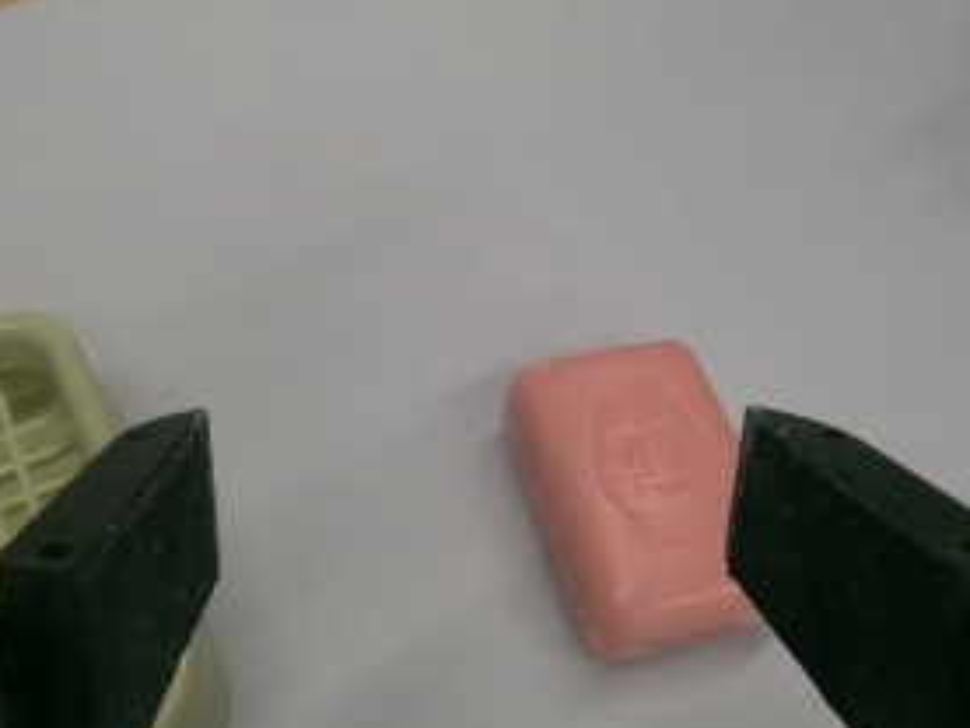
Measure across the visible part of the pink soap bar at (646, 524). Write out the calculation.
True size ≈ 7.3 cm
Edges: (599, 351), (678, 642)
Size in the image = √((678 − 599)² + (642 − 351)²) = 302 px
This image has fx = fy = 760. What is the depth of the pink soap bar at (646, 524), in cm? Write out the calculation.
Depth = focal length × true size ÷ size in the image = 760 × 7.3 ÷ 302 = 18.4 cm
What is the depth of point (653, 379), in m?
0.194
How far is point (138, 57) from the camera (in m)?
0.306
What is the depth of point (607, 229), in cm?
26.5
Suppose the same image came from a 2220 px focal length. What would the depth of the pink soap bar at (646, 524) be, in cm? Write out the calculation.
Depth = focal length × true size ÷ size in the image = 2220 × 7.3 ÷ 302 = 53.7 cm
